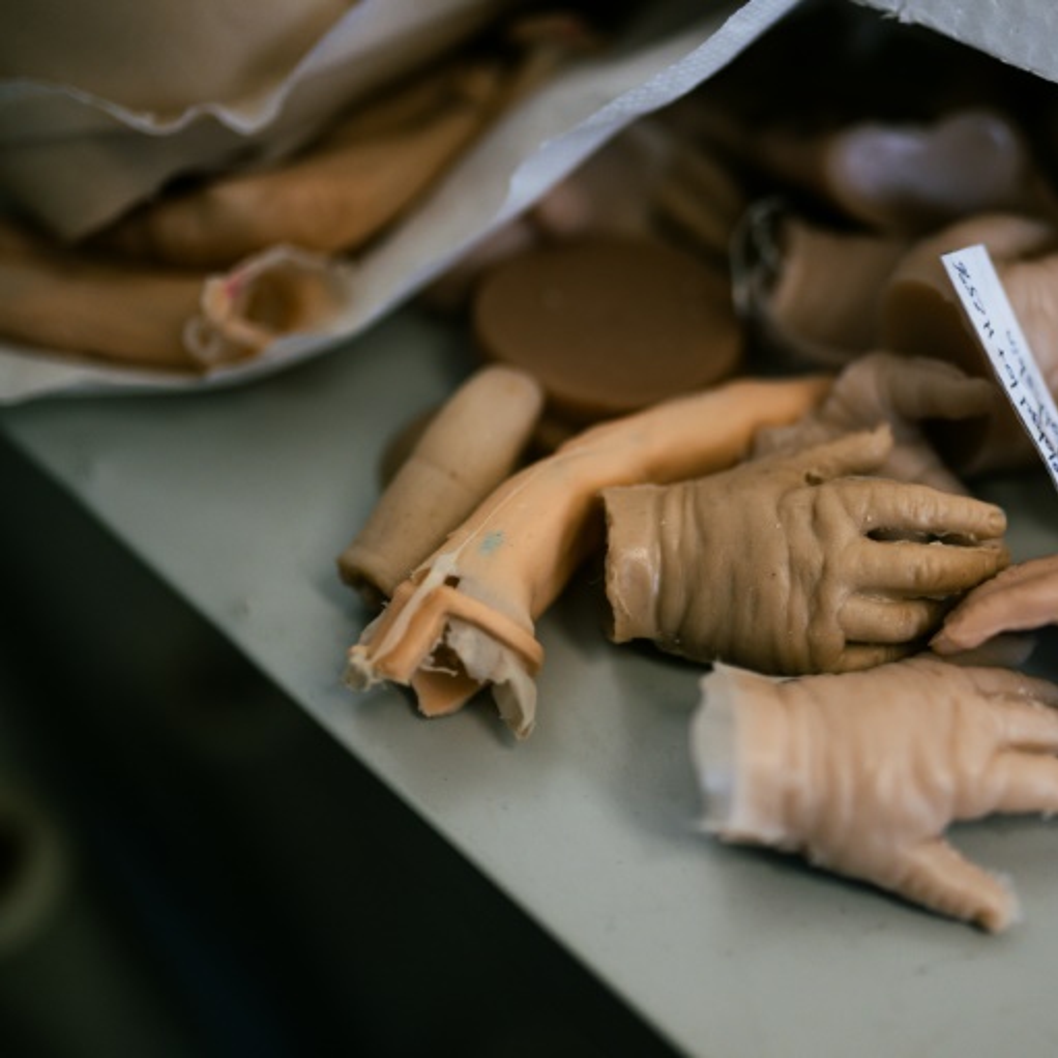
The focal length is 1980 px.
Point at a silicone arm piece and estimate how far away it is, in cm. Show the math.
Location: (547, 545)
Edge pixels: (357, 686), (825, 379)
Apparent size = sqrt((825 - 357)^2 + (686 - 379)^2) = 560 px
Real size ≈ 9.3 cm
Distance from the camera = focal length * real size / apparent size = 1980 * 9.3 / 560 = 32.9 cm
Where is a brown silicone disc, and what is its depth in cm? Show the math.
Location: (609, 324)
Edge pixels: (475, 313), (742, 336)
Apparent size = sqrt((742 - 475)^2 + (336 - 313)^2) = 268 px
Real size ≈ 5.2 cm
Distance from the camera = focal length * real size / apparent size = 1980 * 5.2 / 268 = 38.4 cm
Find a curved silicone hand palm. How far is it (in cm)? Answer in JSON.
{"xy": [895, 769], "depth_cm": 29.9}
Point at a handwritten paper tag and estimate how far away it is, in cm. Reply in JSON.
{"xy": [1013, 359], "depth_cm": 34.6}
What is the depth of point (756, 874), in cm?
31.1
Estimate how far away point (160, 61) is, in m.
0.358
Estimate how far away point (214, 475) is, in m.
0.373
